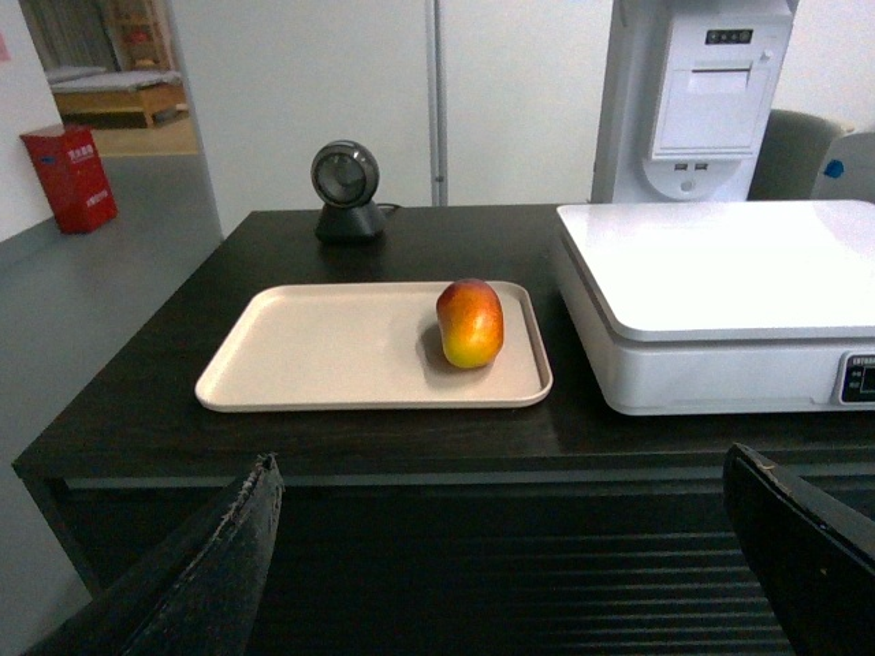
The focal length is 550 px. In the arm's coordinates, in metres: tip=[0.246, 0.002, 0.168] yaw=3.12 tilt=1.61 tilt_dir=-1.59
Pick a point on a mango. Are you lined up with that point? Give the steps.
Mango: pixel (470, 324)
Where the gripper would land, going straight down: below the image
Offset right in the image ≈ 0.008 m
Offset up in the image ≈ 0.343 m
Image right, in the arm's axes = (cos(yaw), sin(yaw)) = (cos(3.12), sin(3.12)) = (-1.000, 0.022)
Image up, in the arm's axes = (-sin(yaw), cos(yaw)) = (-0.022, -1.000)
Move = offset right × image right + offset up × image up = 0.008 × (-1.000, 0.022) + 0.343 × (-0.022, -1.000) = (-0.016, -0.343) m
New position = tip + move = (0.246, 0.002) + (-0.016, -0.343) = (0.230, -0.341) m
Distance to move = √((-0.016)² + (-0.343)²) = 0.343 m
Lined up (within 0.02 m)? 0.343 ≥ 0.02, so no
